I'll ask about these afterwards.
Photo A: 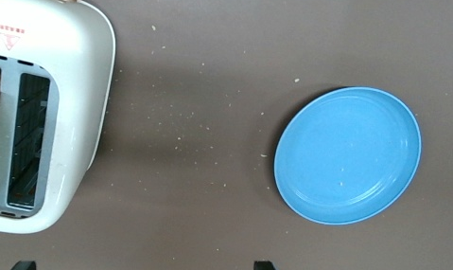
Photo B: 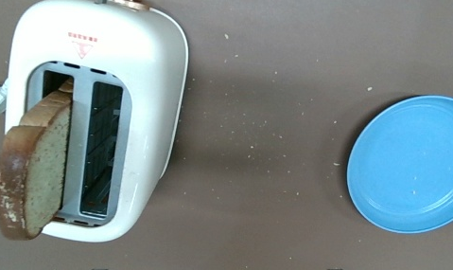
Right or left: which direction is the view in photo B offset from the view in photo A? Left.
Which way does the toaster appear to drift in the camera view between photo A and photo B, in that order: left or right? Right.
